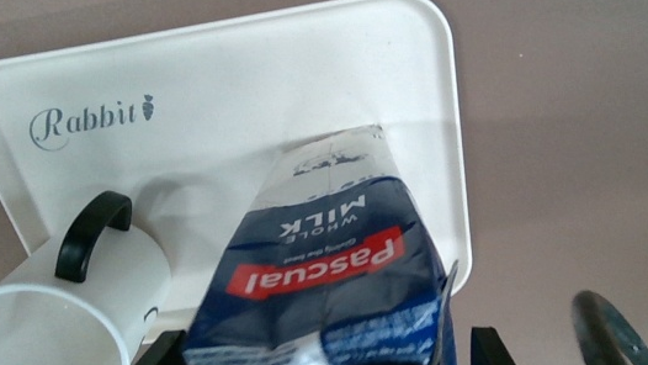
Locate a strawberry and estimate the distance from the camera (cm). I don't see a strawberry.
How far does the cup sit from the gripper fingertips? About 24.3cm
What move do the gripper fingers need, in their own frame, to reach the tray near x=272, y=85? Left: 4.2cm, then up: 9.1cm, then forward: 14.1cm
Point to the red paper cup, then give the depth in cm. I can't see the red paper cup here.
